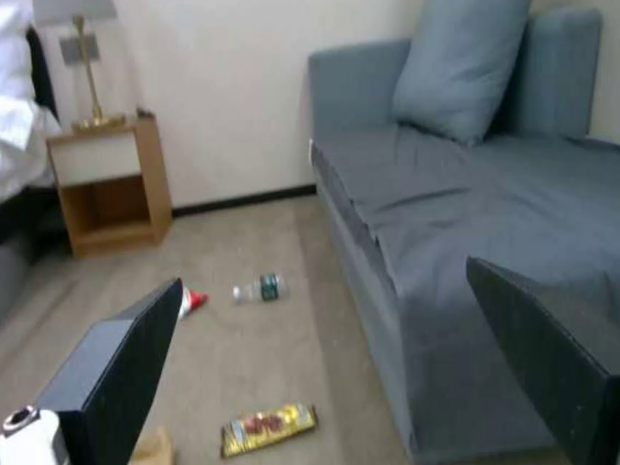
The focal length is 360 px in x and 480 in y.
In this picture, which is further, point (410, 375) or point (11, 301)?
point (11, 301)

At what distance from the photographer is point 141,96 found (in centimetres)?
182.0

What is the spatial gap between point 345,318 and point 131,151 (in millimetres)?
1121

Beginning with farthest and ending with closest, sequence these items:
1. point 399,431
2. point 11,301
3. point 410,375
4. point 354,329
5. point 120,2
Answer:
point 120,2 → point 11,301 → point 354,329 → point 399,431 → point 410,375

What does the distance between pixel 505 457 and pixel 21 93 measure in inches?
80.92

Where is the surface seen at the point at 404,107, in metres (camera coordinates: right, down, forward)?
(0.404, -0.402, 1.548)

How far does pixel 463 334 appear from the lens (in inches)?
20.12

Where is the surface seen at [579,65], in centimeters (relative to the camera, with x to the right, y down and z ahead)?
(78.7, -36.7, 107.3)

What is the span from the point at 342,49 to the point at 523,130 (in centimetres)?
87.8

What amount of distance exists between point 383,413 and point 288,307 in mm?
455

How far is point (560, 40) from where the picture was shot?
41.65 inches

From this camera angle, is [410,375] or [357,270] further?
[357,270]

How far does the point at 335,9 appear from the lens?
1.831m

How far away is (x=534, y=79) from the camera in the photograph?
1.138 metres

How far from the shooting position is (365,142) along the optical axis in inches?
54.60

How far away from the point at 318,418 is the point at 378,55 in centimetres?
137.9

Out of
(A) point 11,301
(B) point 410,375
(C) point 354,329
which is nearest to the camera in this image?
(B) point 410,375

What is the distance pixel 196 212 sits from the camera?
2.002 m

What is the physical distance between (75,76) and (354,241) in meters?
1.687

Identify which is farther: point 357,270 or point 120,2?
point 120,2

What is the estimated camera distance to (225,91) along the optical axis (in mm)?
1868

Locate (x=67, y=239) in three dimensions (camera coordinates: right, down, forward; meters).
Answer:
(-1.328, 0.030, 1.897)

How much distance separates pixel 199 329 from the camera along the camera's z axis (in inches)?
43.39
